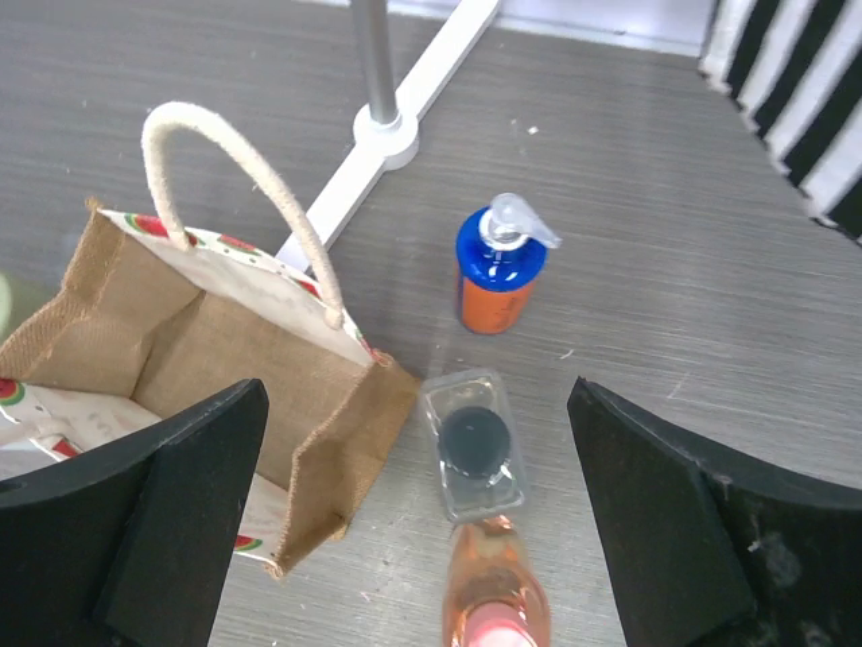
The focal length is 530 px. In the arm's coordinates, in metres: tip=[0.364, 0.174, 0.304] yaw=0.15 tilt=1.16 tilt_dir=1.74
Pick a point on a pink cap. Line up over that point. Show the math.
Pink cap: pixel (494, 626)
Going straight down, the gripper lands at: (429, 433)
Gap right in the picture ≈ 0.028 m
Gap up in the picture ≈ -0.081 m
Picture right, in the arm's axes = (cos(yaw), sin(yaw)) = (cos(0.15), sin(0.15)) = (0.989, 0.149)
Picture up, in the arm's axes = (-sin(yaw), cos(yaw)) = (-0.149, 0.989)
Move = gap right · picture right + gap up · picture up = 0.028 · (0.989, 0.149) + (-0.081) · (-0.149, 0.989) = (0.040, -0.076) m
Target = tip + move = (0.364, 0.174) + (0.040, -0.076) = (0.404, 0.098) m
Length of the move = √(0.040² + (-0.076)²) = 0.086 m
Lined up before the move (within 0.02 m)? 0.086 ≥ 0.02, so no
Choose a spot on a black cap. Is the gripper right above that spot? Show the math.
Black cap: pixel (474, 434)
Going straight down, the gripper lands at: (429, 433)
Gap right in the picture ≈ 0.022 m
Gap up in the picture ≈ -0.002 m
Picture right, in the arm's axes = (cos(yaw), sin(yaw)) = (cos(0.15), sin(0.15)) = (0.989, 0.149)
Picture up, in the arm's axes = (-sin(yaw), cos(yaw)) = (-0.149, 0.989)
Move = gap right · picture right + gap up · picture up = 0.022 · (0.989, 0.149) + (-0.002) · (-0.149, 0.989) = (0.022, 0.001) m
Target = tip + move = (0.364, 0.174) + (0.022, 0.001) = (0.386, 0.175) m
Length of the move = √(0.022² + 0.001²) = 0.022 m
Lined up (within 0.02 m)? 0.022 ≥ 0.02, so no
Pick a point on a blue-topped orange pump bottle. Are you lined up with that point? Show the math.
Blue-topped orange pump bottle: pixel (504, 241)
Going straight down, the gripper lands at: (429, 433)
Gap right in the picture ≈ 0.042 m
Gap up in the picture ≈ 0.103 m
Picture right, in the arm's axes = (cos(yaw), sin(yaw)) = (cos(0.15), sin(0.15)) = (0.989, 0.149)
Picture up, in the arm's axes = (-sin(yaw), cos(yaw)) = (-0.149, 0.989)
Move = gap right · picture right + gap up · picture up = 0.042 · (0.989, 0.149) + 0.103 · (-0.149, 0.989) = (0.026, 0.108) m
Target = tip + move = (0.364, 0.174) + (0.026, 0.108) = (0.390, 0.282) m
Length of the move = √(0.026² + 0.108²) = 0.111 m
Lined up (within 0.02 m)? 0.111 ≥ 0.02, so no
